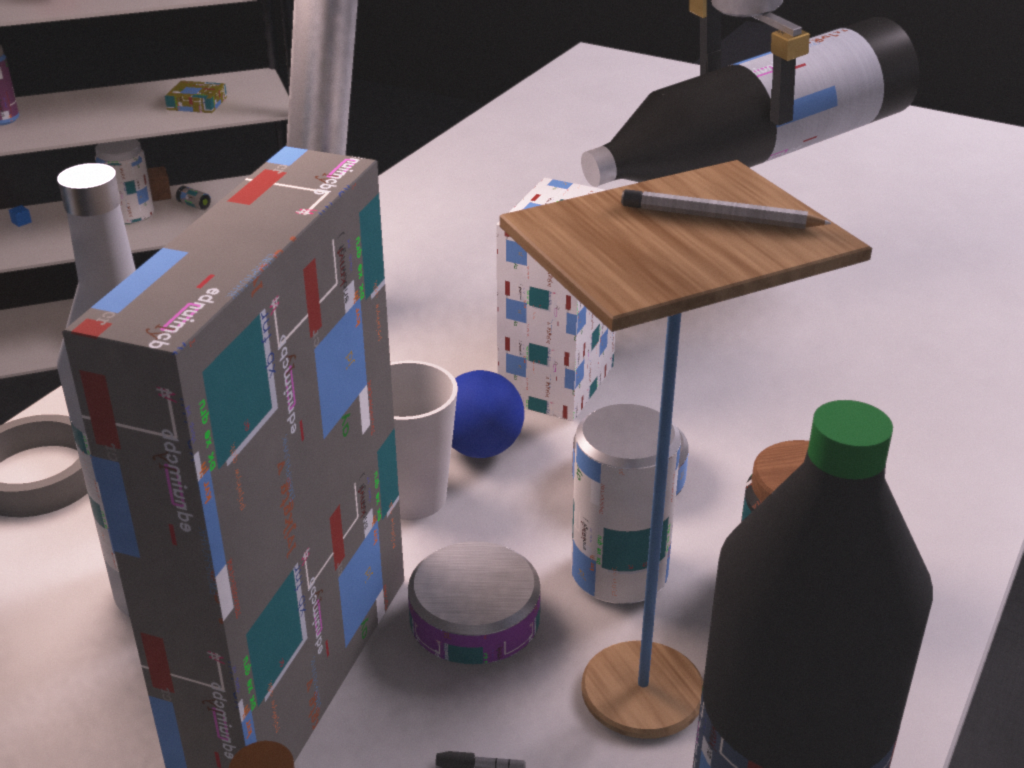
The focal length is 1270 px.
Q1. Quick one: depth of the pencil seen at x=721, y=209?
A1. 23.8 in

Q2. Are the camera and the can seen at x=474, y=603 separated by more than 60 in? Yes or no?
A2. no

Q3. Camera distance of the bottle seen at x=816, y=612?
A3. 19.5 in

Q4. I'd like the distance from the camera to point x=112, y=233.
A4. 27.5 in

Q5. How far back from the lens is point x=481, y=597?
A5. 31.5 in

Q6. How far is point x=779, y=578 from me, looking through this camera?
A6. 19.7 in

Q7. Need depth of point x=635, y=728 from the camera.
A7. 29.4 in

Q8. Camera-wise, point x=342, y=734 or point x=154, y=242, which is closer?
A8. point x=342, y=734

